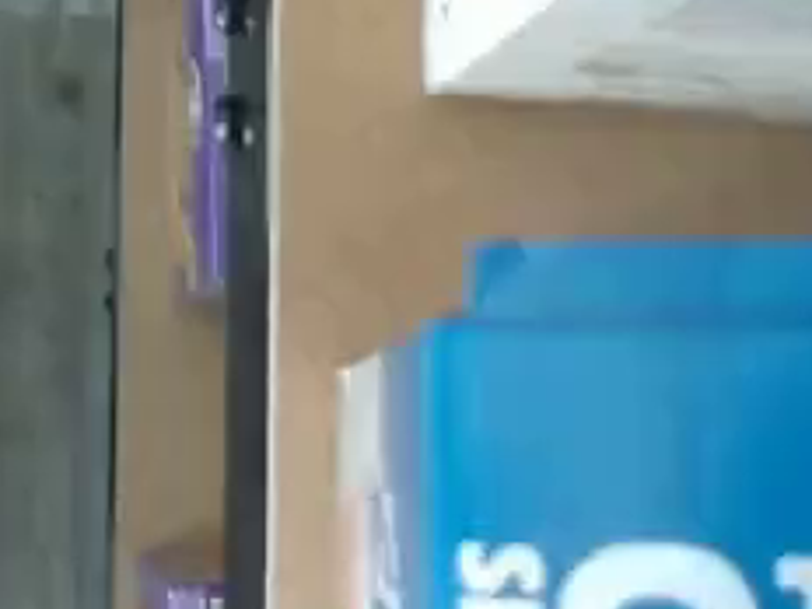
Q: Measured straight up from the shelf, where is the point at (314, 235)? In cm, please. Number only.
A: 0.0
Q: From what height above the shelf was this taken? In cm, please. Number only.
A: 32.5
